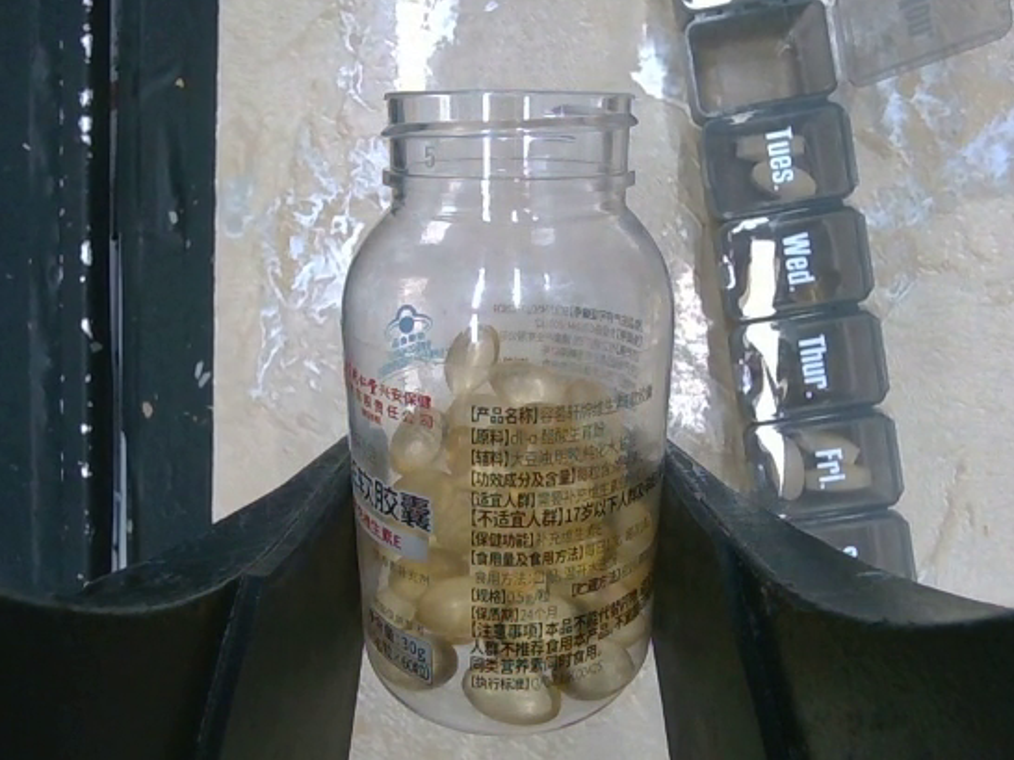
**Question:** how far away is the pill bottle from the camera in this shot
(A) 216 millimetres
(B) 94 millimetres
(C) 62 millimetres
(D) 142 millimetres
**Answer:** (B)

**Question:** How wide must the gripper open to fit around the pill bottle?
(A) 16 millimetres
(B) 80 millimetres
(C) 27 millimetres
(D) 47 millimetres
**Answer:** (D)

**Question:** How long is the pill bottle from one end to the other?
(A) 90 millimetres
(B) 154 millimetres
**Answer:** (A)

